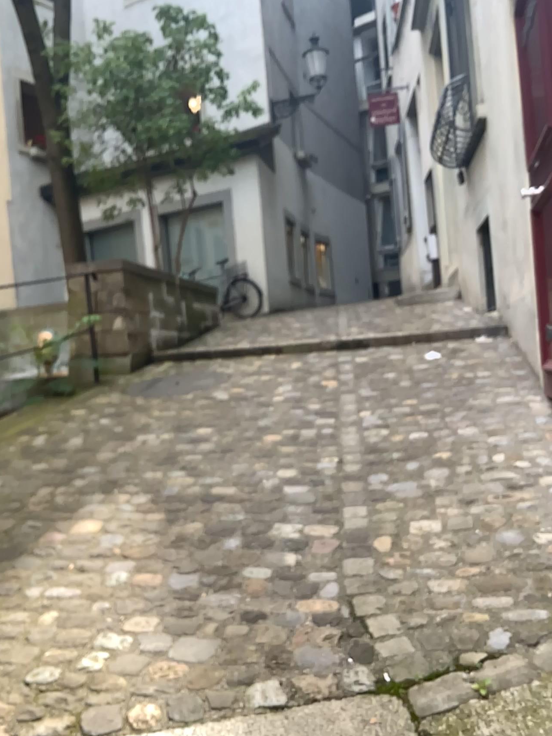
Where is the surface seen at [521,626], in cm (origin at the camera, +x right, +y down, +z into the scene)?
(58, 61, 165)

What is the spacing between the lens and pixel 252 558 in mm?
2181

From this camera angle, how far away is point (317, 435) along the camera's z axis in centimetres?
331

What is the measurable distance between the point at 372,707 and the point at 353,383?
2.91 meters

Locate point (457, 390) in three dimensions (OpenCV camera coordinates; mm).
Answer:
(984, 119, 3816)

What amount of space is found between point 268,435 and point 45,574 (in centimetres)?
141

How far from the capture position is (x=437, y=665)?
1.56m

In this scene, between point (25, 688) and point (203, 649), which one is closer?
point (25, 688)

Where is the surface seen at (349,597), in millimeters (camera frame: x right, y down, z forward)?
(201, 624, 1899)

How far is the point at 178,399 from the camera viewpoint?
4.23 metres

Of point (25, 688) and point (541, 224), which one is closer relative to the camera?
point (25, 688)

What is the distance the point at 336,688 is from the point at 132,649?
53 centimetres

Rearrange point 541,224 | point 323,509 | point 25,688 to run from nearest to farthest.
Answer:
1. point 25,688
2. point 323,509
3. point 541,224

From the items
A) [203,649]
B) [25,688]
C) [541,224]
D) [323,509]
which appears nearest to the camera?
[25,688]

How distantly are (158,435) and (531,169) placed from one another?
2.09 m

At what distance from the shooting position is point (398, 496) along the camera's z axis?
250cm

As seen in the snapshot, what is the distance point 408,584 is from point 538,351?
5.68ft

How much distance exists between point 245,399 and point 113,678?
2.55 m

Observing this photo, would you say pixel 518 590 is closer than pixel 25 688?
No

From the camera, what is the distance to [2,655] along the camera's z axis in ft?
5.76

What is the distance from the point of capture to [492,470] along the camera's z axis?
2.58m

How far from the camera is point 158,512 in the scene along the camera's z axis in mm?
2586

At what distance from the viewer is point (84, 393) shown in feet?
15.7
